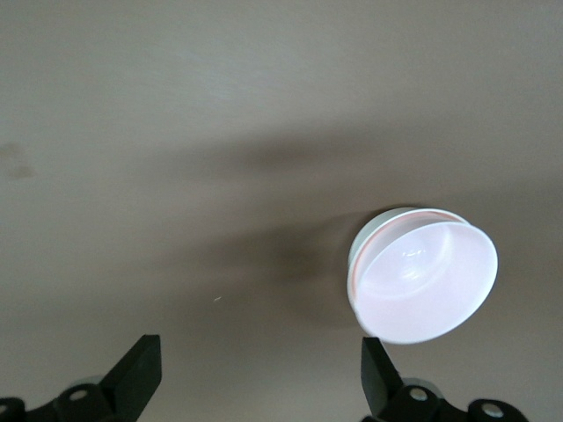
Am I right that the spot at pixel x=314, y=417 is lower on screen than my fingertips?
yes
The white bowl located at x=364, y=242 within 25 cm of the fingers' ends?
yes
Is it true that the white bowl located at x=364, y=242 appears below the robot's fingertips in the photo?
no
